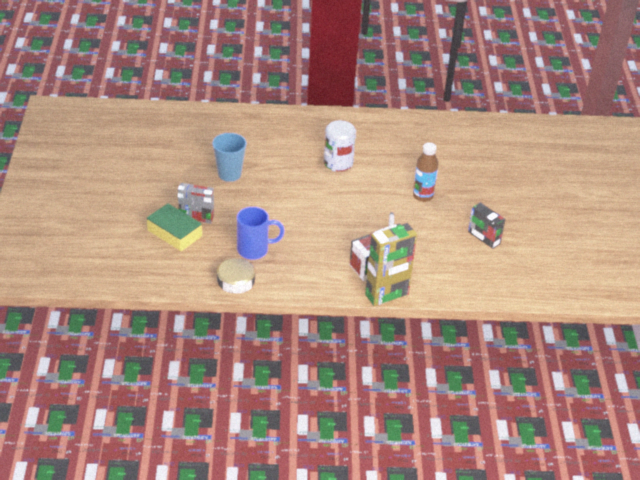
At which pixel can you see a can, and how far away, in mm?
(339, 146), 2887 mm

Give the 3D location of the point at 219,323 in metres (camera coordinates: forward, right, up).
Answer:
(3.556, -0.303, -0.252)

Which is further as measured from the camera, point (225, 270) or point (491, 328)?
point (491, 328)

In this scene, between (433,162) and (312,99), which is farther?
(312,99)

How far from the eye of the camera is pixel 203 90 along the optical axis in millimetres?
4450

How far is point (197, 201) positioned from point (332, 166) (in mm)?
382

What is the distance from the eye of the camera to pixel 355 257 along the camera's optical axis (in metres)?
2.655

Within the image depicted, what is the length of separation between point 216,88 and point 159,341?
1310 mm

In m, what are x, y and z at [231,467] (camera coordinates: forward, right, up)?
(3.164, -0.237, -0.610)

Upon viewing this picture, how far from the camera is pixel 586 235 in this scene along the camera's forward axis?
9.224 ft

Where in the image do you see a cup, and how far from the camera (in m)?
(229,155), 2.828 m

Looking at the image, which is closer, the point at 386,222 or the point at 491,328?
the point at 386,222

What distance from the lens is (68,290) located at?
2.592 m

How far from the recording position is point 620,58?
386.0cm

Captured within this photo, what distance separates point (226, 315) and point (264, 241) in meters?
0.948

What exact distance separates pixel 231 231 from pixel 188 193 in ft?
0.443

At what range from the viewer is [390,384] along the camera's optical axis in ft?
11.184

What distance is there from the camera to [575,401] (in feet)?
11.137

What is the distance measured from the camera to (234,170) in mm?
2871
